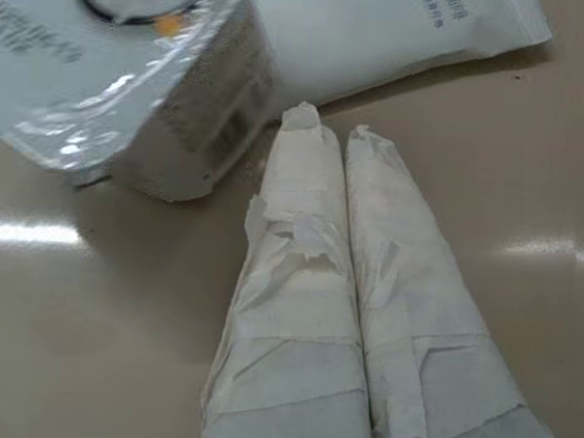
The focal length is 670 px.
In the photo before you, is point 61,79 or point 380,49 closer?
point 61,79

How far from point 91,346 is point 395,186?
8.0 centimetres

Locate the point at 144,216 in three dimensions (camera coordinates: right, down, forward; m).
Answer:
(-0.035, -0.001, 0.161)

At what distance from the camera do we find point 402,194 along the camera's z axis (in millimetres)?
115

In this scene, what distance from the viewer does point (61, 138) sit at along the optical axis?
3.91 inches

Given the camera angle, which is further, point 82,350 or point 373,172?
point 82,350

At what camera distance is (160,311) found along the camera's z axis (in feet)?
0.504

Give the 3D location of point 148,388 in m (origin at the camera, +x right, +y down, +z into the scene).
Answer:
(-0.031, 0.037, 0.148)

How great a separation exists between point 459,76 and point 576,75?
0.029 m

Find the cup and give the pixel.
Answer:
(190, 118)

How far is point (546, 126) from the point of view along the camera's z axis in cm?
16.5

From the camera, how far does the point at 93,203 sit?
0.163 meters

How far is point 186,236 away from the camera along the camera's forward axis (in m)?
0.159

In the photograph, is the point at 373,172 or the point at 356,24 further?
the point at 356,24

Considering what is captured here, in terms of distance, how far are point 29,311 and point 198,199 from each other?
4.6 cm

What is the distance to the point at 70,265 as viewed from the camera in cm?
15.8

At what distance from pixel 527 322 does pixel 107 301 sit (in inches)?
3.72

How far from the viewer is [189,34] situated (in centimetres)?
10.2
